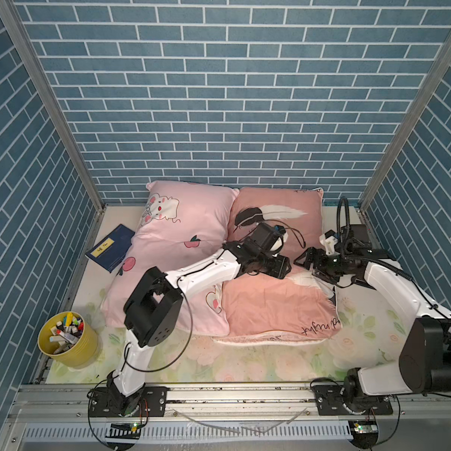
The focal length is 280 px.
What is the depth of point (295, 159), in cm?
109.2
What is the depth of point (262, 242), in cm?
69.2
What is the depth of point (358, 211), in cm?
124.5
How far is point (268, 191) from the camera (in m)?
1.18
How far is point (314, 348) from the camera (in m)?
0.85
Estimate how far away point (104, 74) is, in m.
0.85
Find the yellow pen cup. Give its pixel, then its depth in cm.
(66, 337), 73.2 cm
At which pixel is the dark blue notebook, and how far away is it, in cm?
(110, 252), 106.1 cm
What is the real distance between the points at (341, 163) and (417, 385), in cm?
84.8
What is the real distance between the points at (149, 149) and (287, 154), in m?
0.53
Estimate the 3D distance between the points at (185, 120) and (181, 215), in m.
0.33
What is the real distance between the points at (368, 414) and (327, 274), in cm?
37.8
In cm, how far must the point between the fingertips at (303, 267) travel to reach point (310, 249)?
9.9
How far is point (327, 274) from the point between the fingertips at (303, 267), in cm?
10.4
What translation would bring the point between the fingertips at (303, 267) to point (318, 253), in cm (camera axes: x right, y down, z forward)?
1.4, -5.3, -9.7
